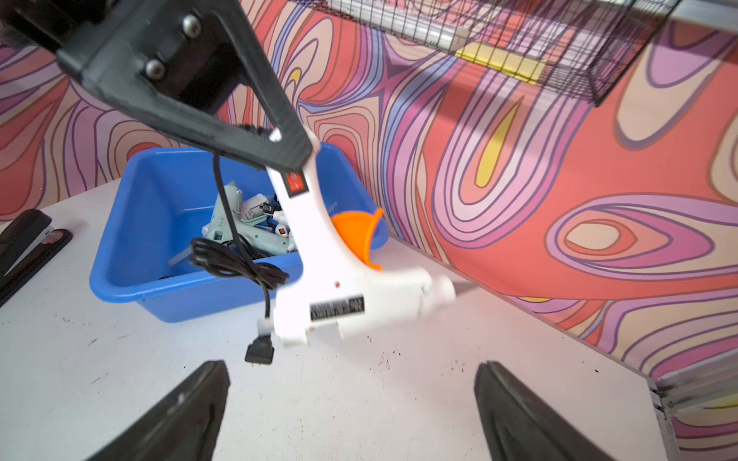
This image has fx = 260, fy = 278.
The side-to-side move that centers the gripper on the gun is 0.4 centimetres left.
